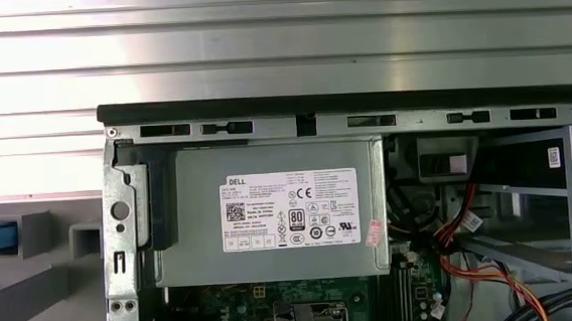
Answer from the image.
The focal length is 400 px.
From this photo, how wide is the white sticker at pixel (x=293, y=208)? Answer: 42 millimeters
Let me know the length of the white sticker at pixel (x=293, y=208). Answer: 76 millimeters
